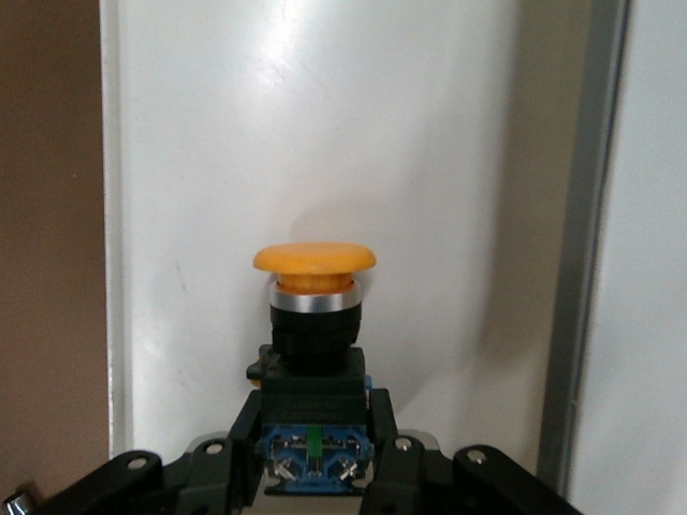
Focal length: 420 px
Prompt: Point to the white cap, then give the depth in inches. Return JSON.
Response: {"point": null, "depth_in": null}

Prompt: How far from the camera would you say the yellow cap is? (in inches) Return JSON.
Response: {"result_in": 4.9}

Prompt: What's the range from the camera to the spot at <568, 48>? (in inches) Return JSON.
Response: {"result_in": 5.9}

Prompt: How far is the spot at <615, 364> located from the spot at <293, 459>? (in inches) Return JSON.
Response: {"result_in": 3.7}

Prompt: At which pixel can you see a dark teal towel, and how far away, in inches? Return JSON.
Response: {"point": null, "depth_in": null}

